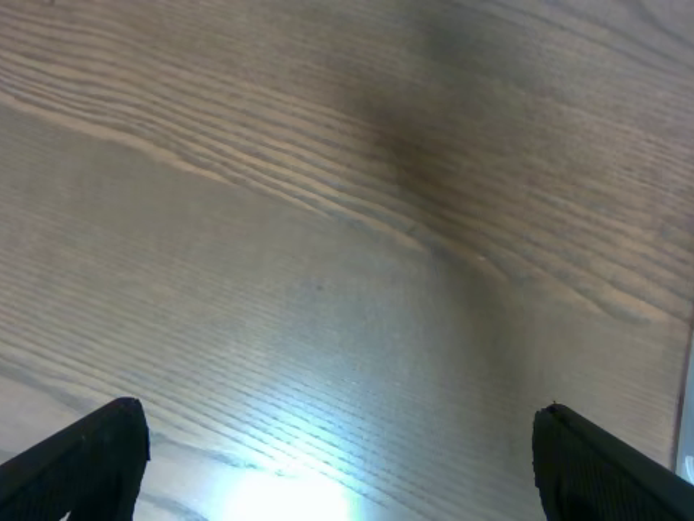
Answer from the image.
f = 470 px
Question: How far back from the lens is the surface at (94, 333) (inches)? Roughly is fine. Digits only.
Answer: 13

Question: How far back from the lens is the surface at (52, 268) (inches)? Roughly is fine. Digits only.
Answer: 14

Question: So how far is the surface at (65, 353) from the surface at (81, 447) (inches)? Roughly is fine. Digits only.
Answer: 13

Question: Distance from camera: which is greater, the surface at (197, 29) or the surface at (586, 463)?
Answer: surface at (197, 29)

